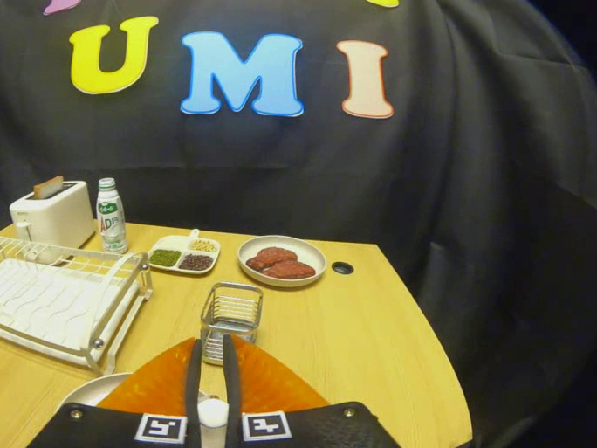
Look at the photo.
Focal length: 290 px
> How far does the wooden table at 348,354 lie from the point of view of this shot in mm? Leave out the unit.
407
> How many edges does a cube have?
Twelve edges.
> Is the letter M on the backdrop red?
No, the letter M is blue.
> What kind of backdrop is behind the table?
A dark fabric curtain hangs behind the table.
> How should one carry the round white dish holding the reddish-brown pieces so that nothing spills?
Keep it level.
> Is the camera more than 300 millimetres away from the surface at 181,146?
yes
